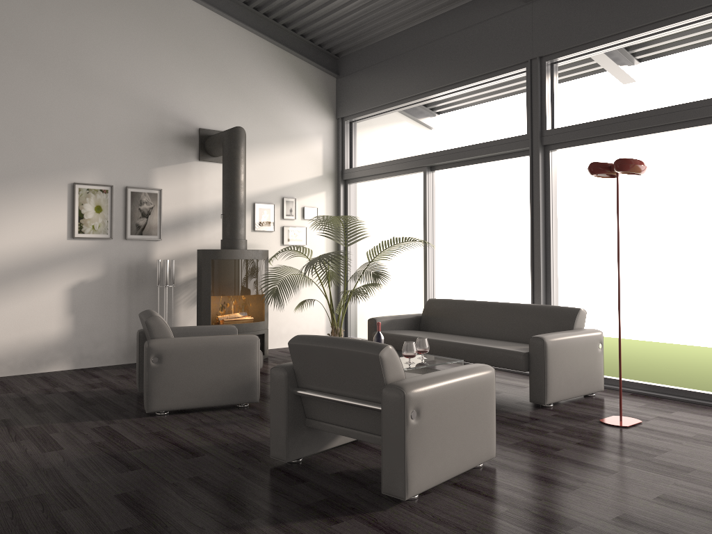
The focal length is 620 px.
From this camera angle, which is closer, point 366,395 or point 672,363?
point 366,395

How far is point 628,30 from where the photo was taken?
5270 millimetres

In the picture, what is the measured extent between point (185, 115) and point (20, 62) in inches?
68.5

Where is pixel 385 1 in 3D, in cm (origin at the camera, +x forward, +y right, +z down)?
(702, 34, -275)

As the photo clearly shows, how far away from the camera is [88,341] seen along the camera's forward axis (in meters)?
6.44

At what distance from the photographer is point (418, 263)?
942cm

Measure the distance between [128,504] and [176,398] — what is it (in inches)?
65.1

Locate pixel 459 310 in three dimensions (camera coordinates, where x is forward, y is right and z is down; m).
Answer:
(6.11, 1.02, 0.67)

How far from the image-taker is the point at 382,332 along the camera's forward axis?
6.02 m

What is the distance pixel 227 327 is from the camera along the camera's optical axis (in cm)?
541

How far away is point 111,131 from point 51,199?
3.18 feet

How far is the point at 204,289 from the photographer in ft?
21.7

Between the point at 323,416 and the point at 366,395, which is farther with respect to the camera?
the point at 323,416

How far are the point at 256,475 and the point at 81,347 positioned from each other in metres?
3.96

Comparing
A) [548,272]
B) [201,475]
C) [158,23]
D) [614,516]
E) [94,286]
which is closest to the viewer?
[614,516]

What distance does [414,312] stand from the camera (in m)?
9.34

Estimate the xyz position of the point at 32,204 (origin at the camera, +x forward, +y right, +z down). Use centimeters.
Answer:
(614, -322, -39)

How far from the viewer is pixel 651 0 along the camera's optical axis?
5.07 meters

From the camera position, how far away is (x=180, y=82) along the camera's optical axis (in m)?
7.13

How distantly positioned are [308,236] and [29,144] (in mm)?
3436

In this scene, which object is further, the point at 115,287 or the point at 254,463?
the point at 115,287

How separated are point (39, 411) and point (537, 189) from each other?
4672 millimetres

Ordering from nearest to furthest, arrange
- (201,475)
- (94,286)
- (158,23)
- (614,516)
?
(614,516) → (201,475) → (94,286) → (158,23)
